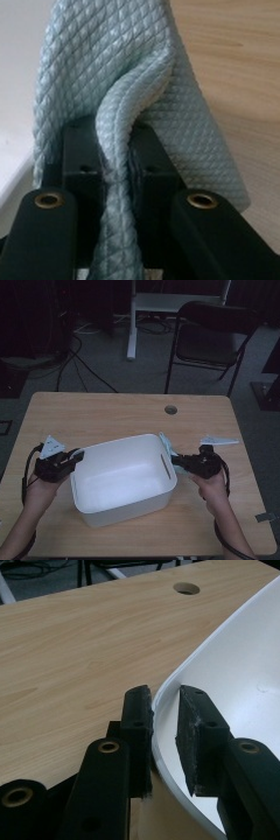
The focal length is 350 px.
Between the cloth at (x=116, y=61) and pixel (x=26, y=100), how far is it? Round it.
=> 8in.
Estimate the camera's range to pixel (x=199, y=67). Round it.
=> 12in.
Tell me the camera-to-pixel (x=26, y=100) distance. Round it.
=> 11in.
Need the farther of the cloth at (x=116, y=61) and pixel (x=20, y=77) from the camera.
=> Pixel (x=20, y=77).
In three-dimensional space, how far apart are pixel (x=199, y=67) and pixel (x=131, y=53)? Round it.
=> 8in.
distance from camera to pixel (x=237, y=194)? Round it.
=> 6in.
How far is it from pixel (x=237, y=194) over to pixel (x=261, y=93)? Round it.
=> 6in.
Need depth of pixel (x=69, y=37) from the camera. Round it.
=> 4in.
